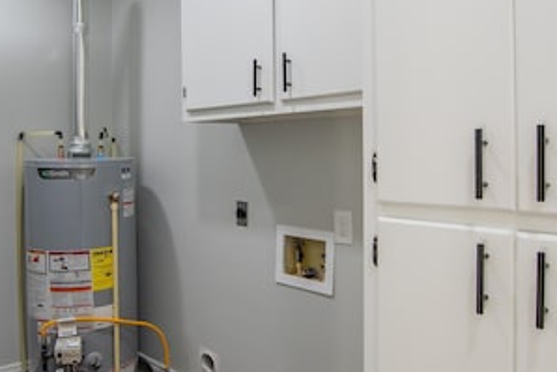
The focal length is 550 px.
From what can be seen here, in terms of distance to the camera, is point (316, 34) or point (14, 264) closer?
point (316, 34)

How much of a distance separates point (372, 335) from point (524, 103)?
696 millimetres

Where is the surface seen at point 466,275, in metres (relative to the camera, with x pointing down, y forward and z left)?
(0.20, 1.35, -0.42)

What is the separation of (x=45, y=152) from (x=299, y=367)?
76.1 inches

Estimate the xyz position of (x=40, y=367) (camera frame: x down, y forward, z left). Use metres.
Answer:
(0.93, 2.79, 1.23)

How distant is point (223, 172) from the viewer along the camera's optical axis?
2867 mm

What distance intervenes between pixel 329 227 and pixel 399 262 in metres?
0.94

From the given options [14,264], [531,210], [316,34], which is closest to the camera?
[531,210]

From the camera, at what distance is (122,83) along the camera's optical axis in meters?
3.50

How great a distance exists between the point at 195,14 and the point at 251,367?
1705mm

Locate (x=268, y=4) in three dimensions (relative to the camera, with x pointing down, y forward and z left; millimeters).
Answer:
(-688, 2065, 44)

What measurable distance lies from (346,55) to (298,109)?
29 cm

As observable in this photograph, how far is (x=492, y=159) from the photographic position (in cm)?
128

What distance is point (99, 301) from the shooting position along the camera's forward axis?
2.85 m

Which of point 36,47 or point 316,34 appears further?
point 36,47

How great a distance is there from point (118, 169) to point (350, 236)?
52.5 inches

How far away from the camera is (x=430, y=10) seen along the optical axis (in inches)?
52.8

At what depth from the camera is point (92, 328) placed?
2.81 meters

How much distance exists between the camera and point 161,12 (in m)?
3.17

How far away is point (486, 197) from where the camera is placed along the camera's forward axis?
1294mm

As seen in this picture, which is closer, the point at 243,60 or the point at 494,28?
the point at 494,28

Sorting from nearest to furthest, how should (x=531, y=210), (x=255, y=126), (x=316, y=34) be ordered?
(x=531, y=210)
(x=316, y=34)
(x=255, y=126)

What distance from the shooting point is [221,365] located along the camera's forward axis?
2928mm
